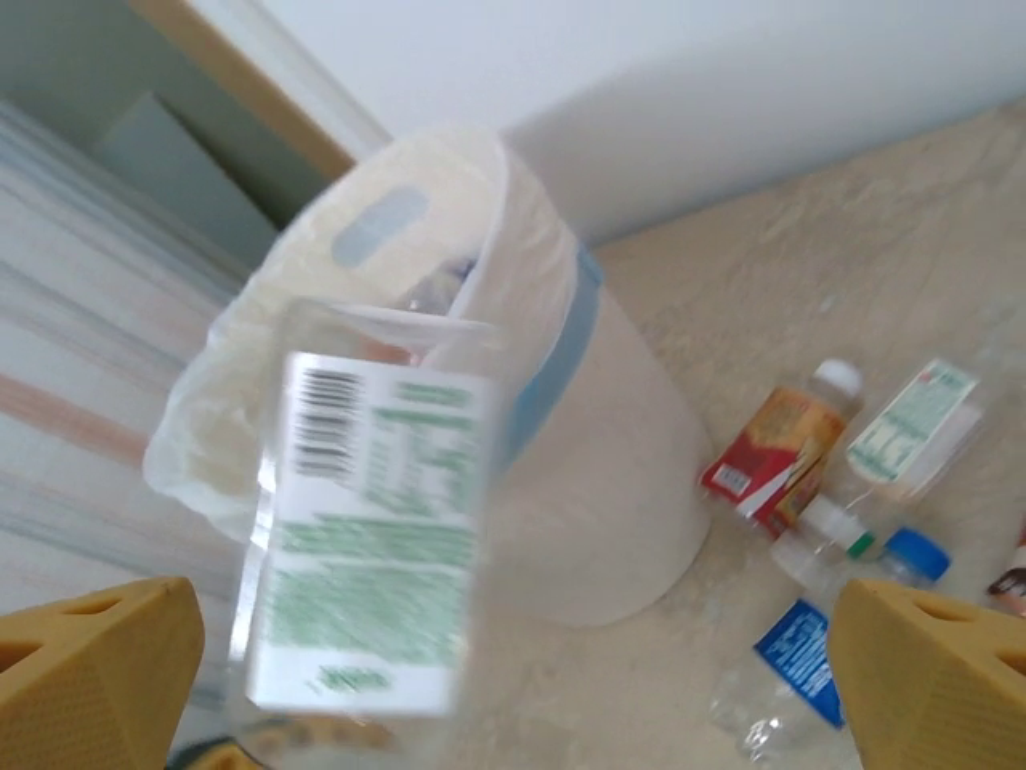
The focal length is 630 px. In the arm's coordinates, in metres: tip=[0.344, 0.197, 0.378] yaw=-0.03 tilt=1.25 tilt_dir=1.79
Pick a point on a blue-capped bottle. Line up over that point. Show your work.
Blue-capped bottle: at (803, 658)
Spot straight below the gripper: below the image
Error right in the image ≈ -0.033 m
Error up in the image ≈ 0.071 m
Image right, in the arm's axes = (cos(yaw), sin(yaw)) = (cos(-0.03), sin(-0.03)) = (1.000, -0.030)
Image up, in the arm's axes = (-sin(yaw), cos(yaw)) = (0.030, 1.000)
Move = error right × image right + error up × image up = -0.033 × (1.000, -0.030) + 0.071 × (0.030, 1.000) = (-0.031, 0.072) m
New position = tip + move = (0.344, 0.197) + (-0.031, 0.072) = (0.313, 0.269) m
Distance to move = √((-0.031)² + 0.072²) = 0.078 m
Already lined up (within 0.02 m)? 0.078 ≥ 0.02, so no
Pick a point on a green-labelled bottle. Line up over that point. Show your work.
Green-labelled bottle: at (369, 544)
Spot straight below the gripper: below the image
Error right in the image ≈ -0.064 m
Error up in the image ≈ 0.038 m
Image right, in the arm's axes = (cos(yaw), sin(yaw)) = (cos(-0.03), sin(-0.03)) = (1.000, -0.030)
Image up, in the arm's axes = (-sin(yaw), cos(yaw)) = (0.030, 1.000)
Move = error right × image right + error up × image up = -0.064 × (1.000, -0.030) + 0.038 × (0.030, 1.000) = (-0.063, 0.040) m
New position = tip + move = (0.344, 0.197) + (-0.063, 0.040) = (0.281, 0.237) m
Distance to move = √((-0.063)² + 0.040²) = 0.075 m
Already lined up (within 0.02 m)? 0.075 ≥ 0.02, so no
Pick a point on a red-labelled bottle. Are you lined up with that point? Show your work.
Red-labelled bottle: at (778, 441)
Spot straight below the gripper: below the image
Error right in the image ≈ -0.011 m
Error up in the image ≈ 0.201 m
Image right, in the arm's axes = (cos(yaw), sin(yaw)) = (cos(-0.03), sin(-0.03)) = (1.000, -0.030)
Image up, in the arm's axes = (-sin(yaw), cos(yaw)) = (0.030, 1.000)
Move = error right × image right + error up × image up = -0.011 × (1.000, -0.030) + 0.201 × (0.030, 1.000) = (-0.005, 0.201) m
New position = tip + move = (0.344, 0.197) + (-0.005, 0.201) = (0.339, 0.398) m
Distance to move = √((-0.005)² + 0.201²) = 0.201 m
Lined up (within 0.02 m)? 0.201 ≥ 0.02, so no
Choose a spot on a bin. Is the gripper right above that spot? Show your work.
Bin: at (619, 483)
Spot straight below the gripper: below the image
Error right in the image ≈ -0.089 m
Error up in the image ≈ 0.159 m
Image right, in the arm's axes = (cos(yaw), sin(yaw)) = (cos(-0.03), sin(-0.03)) = (1.000, -0.030)
Image up, in the arm's axes = (-sin(yaw), cos(yaw)) = (0.030, 1.000)
Move = error right × image right + error up × image up = -0.089 × (1.000, -0.030) + 0.159 × (0.030, 1.000) = (-0.084, 0.162) m
New position = tip + move = (0.344, 0.197) + (-0.084, 0.162) = (0.260, 0.359) m
Distance to move = √((-0.084)² + 0.162²) = 0.182 m
Lined up (within 0.02 m)? 0.182 ≥ 0.02, so no
